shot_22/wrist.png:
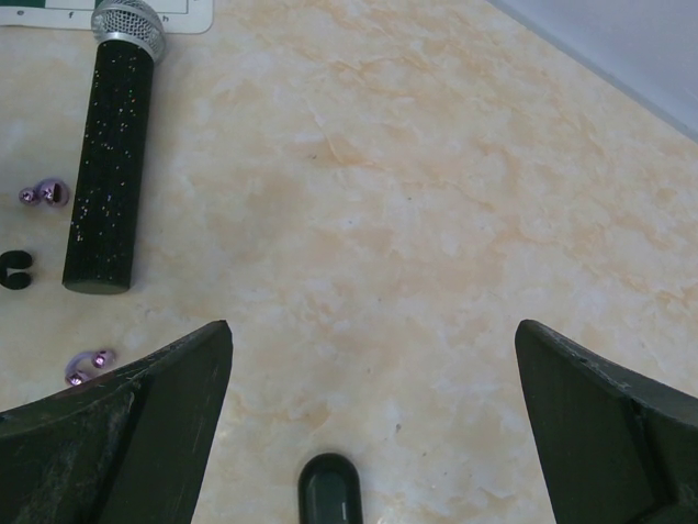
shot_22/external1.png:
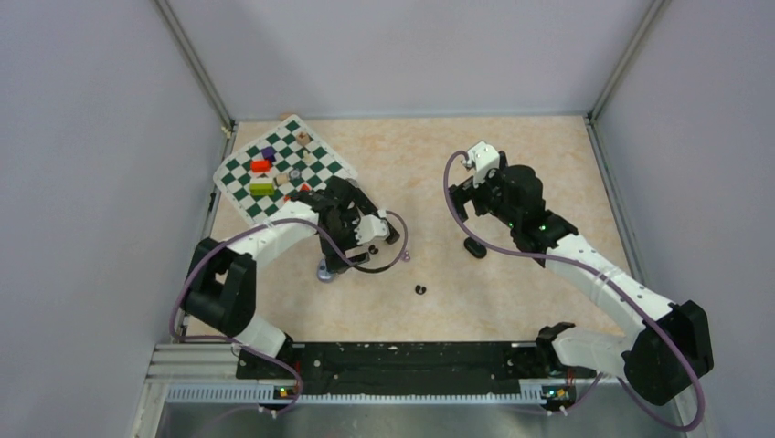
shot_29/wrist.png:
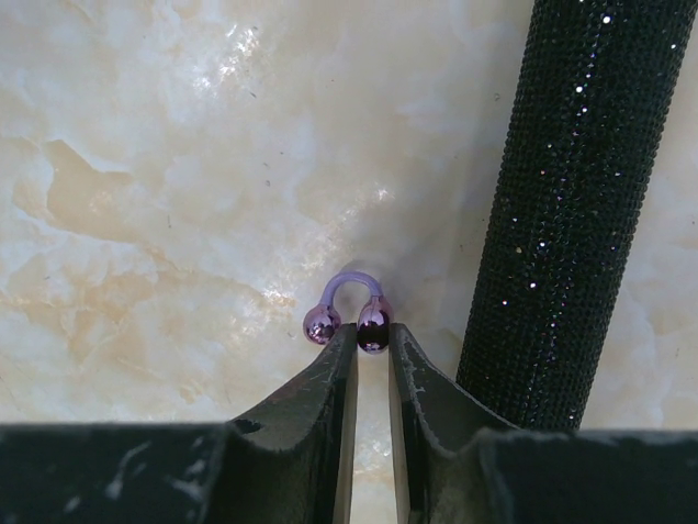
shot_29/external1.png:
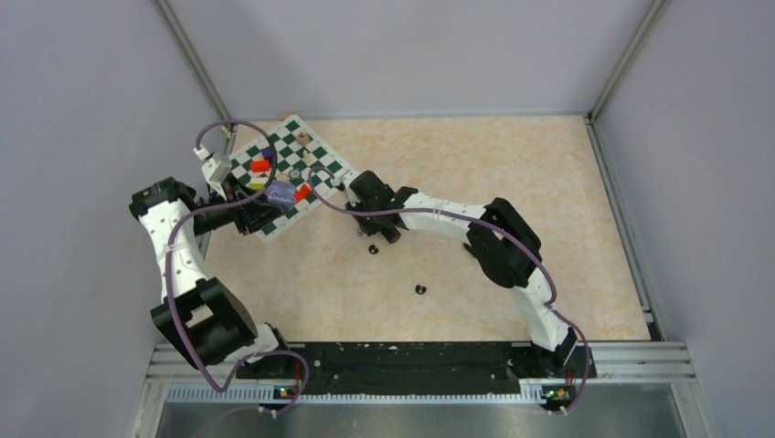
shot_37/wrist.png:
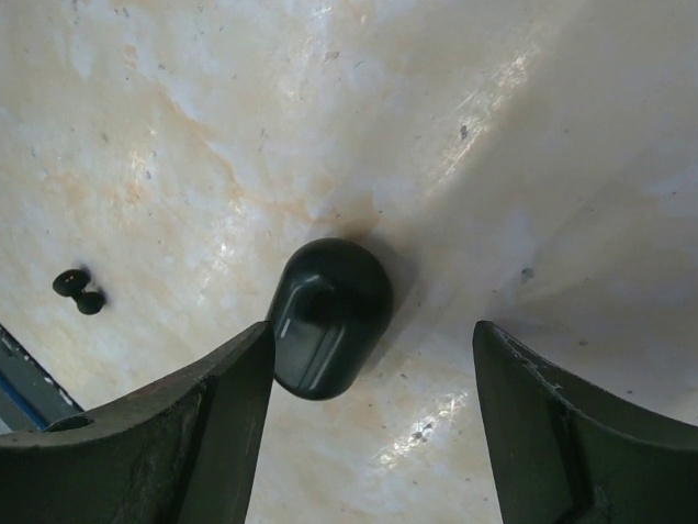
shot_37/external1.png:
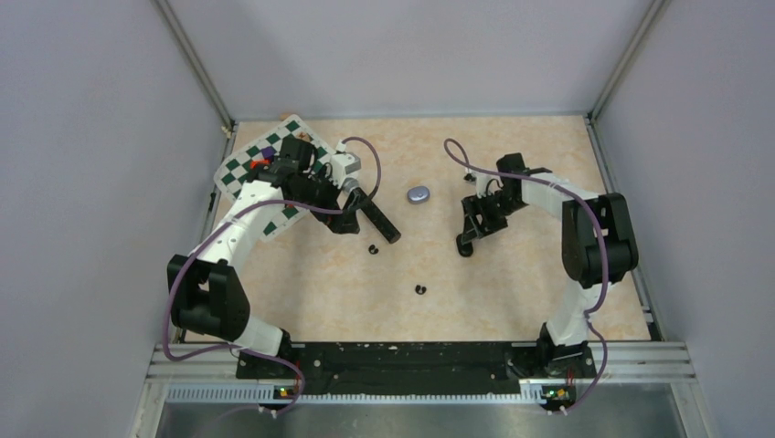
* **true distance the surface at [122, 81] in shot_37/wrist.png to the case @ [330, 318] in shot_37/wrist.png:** 0.128 m.
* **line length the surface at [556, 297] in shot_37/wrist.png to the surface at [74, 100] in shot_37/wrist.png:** 0.210 m.
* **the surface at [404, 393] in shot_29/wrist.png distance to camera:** 0.090 m.
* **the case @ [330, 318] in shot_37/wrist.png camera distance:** 0.148 m.
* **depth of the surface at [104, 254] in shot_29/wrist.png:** 0.177 m.
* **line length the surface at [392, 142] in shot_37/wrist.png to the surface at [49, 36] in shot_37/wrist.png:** 0.160 m.
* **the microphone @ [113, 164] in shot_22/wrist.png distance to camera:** 0.339 m.
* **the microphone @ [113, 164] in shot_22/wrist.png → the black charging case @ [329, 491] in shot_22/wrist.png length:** 0.261 m.
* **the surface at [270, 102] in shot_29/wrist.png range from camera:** 0.159 m.
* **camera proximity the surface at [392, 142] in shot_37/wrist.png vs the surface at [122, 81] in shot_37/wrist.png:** The surface at [392, 142] in shot_37/wrist.png.
